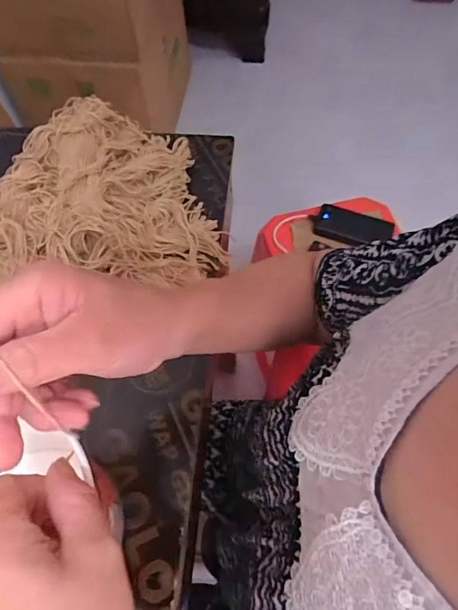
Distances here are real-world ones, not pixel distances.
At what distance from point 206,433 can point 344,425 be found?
0.364m

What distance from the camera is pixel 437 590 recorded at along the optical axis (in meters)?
0.179

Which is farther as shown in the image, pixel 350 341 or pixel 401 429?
pixel 350 341

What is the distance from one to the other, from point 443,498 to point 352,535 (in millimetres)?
52

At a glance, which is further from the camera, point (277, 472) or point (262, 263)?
point (262, 263)

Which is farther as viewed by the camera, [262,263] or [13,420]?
[262,263]

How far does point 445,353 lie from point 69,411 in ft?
0.677

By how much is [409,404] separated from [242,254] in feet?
4.497

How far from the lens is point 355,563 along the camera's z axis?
0.691ft

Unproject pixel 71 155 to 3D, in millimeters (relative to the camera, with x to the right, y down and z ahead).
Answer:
(-167, -158, 442)

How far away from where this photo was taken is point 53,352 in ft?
0.643

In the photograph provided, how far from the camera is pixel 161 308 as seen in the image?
23.8 cm

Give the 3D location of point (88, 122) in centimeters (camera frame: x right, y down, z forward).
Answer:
(-15.5, -20.1, 45.9)

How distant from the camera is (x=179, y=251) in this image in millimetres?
454

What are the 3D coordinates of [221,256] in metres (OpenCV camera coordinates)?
(-0.009, -0.054, 0.464)

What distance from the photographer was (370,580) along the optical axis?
0.202 metres

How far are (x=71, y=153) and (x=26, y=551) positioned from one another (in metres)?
0.386

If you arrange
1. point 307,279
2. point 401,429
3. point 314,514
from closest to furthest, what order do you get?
point 401,429 < point 314,514 < point 307,279

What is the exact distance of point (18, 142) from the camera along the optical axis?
1.811 feet

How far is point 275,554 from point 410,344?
162 mm

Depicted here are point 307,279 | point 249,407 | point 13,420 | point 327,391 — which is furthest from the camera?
point 249,407

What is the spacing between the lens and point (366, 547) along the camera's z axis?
211 mm

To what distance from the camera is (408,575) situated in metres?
0.191
